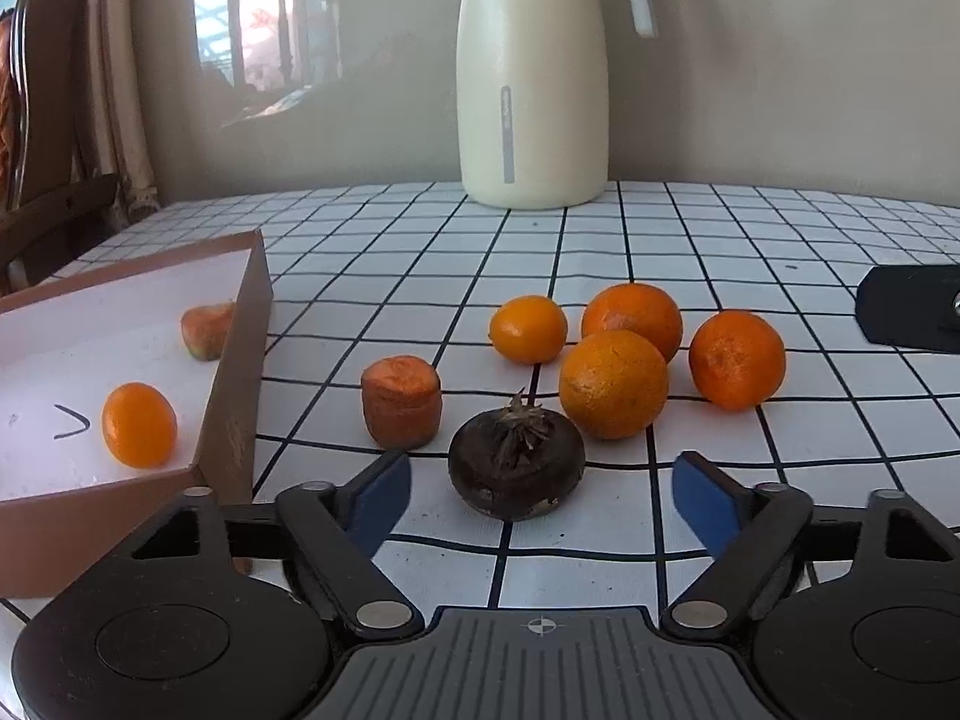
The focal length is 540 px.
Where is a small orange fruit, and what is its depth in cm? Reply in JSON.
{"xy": [616, 377], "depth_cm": 17.8}
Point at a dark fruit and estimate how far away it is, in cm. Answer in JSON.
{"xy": [516, 458], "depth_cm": 15.4}
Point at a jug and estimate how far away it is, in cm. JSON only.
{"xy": [532, 39], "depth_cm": 37.3}
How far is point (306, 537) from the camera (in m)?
0.076
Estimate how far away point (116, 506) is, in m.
0.108
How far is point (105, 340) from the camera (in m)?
0.253
